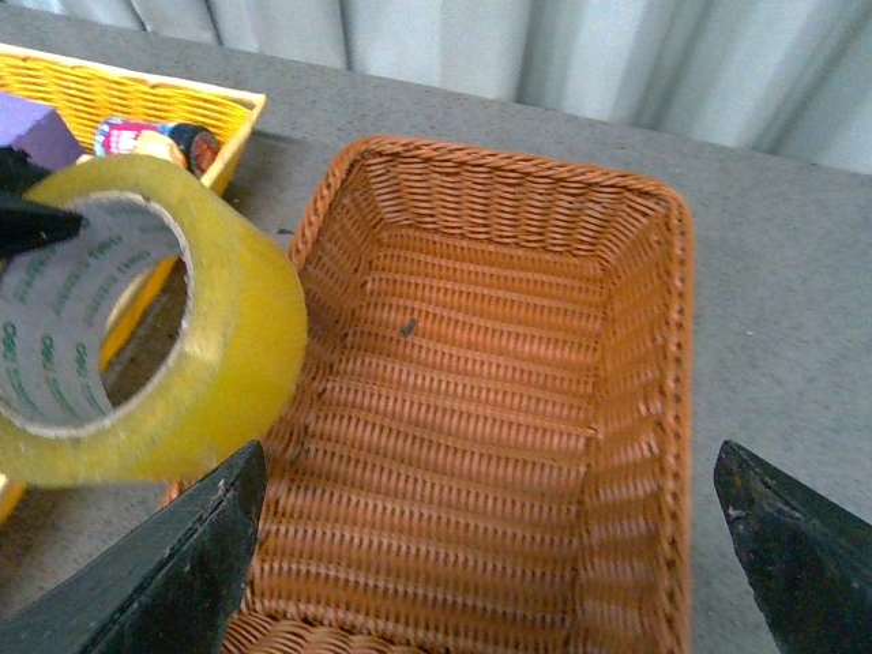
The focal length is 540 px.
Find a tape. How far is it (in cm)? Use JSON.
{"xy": [225, 380], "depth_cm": 16.6}
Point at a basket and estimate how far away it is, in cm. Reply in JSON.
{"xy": [480, 443], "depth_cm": 32.3}
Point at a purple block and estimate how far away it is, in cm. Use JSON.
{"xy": [32, 126], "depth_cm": 38.4}
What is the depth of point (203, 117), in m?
0.433
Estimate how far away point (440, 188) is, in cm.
39.5
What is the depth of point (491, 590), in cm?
28.2
